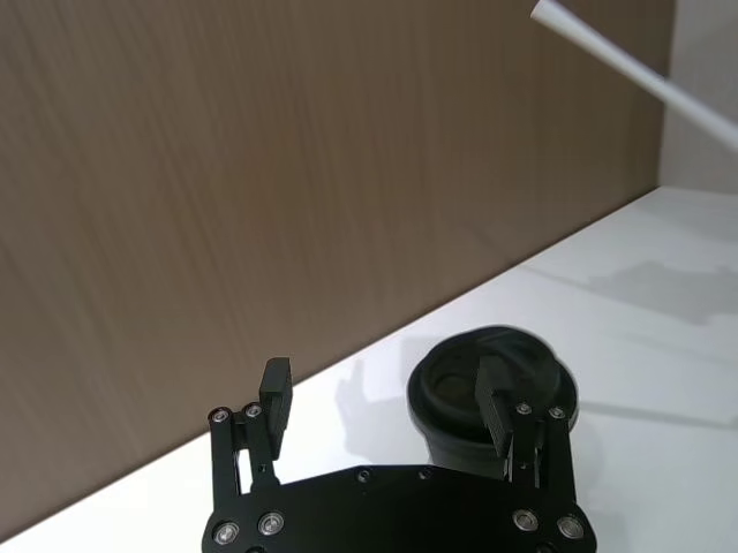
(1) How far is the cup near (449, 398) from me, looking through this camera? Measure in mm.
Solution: About 223 mm.
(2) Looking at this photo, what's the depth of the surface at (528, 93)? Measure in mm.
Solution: That's 467 mm.
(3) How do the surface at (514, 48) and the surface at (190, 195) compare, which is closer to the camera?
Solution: The surface at (190, 195).
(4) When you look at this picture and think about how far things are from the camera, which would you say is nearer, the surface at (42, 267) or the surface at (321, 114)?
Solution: The surface at (42, 267), I think.
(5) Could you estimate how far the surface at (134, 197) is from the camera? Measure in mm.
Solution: 308 mm or so.
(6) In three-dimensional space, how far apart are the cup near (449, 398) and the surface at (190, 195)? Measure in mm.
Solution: It comes to 230 mm.
